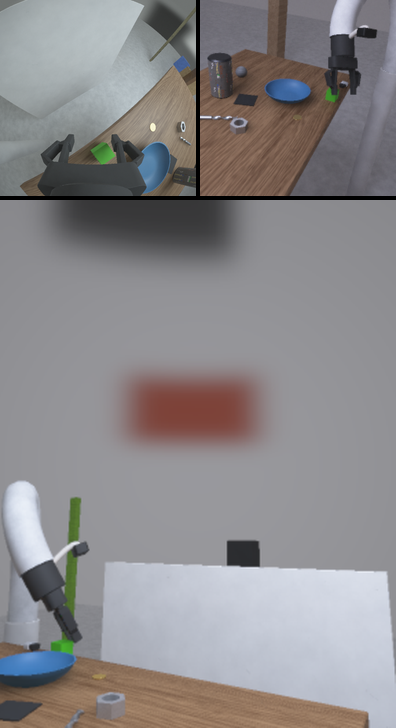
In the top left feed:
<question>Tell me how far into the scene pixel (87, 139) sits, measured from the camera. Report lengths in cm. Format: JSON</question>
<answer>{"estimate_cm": 88.8}</answer>
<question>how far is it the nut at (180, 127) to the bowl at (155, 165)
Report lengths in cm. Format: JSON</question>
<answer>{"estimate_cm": 16.7}</answer>
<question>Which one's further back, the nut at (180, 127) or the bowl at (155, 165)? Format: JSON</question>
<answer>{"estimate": "nut"}</answer>
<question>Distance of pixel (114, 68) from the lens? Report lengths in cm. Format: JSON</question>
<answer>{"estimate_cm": 131.6}</answer>
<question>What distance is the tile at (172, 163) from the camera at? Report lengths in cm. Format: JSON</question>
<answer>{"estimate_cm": 20.1}</answer>
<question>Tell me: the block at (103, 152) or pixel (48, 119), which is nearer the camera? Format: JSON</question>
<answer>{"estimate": "block at (103, 152)"}</answer>
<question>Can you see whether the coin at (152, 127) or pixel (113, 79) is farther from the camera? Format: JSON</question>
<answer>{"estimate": "pixel (113, 79)"}</answer>
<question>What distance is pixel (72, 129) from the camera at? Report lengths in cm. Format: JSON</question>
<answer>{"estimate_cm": 88.9}</answer>
